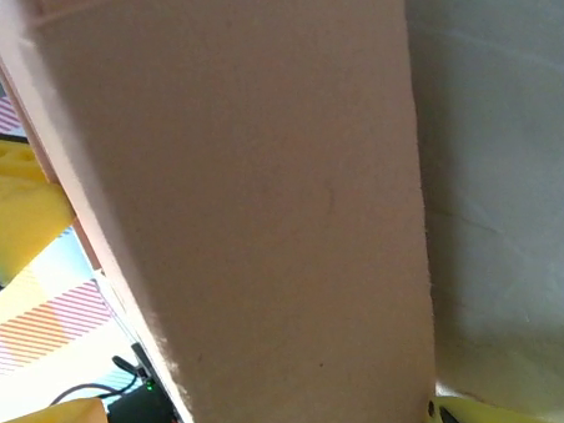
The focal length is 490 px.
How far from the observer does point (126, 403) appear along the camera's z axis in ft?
1.699

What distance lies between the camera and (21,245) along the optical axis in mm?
172

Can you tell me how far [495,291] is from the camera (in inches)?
3.19

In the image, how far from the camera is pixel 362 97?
0.063 m

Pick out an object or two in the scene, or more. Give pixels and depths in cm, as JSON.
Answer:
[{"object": "box panel", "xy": [248, 225], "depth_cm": 5.9}]

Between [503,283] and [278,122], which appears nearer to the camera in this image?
[278,122]

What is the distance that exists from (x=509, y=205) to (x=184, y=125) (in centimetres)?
4.9

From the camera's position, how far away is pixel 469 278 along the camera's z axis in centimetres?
8.5

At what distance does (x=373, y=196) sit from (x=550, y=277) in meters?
0.028

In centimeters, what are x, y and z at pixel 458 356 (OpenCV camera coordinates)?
(3.4, 2.8, 9.6)

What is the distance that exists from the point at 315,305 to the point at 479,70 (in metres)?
0.039

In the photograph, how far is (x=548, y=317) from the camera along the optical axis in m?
0.075

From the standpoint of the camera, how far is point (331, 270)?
0.226ft

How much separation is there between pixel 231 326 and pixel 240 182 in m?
0.019

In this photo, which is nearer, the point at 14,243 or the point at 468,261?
the point at 468,261

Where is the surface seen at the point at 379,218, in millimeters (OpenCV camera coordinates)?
(14, 1, 71)

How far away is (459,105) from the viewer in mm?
72

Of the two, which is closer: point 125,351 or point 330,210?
point 330,210
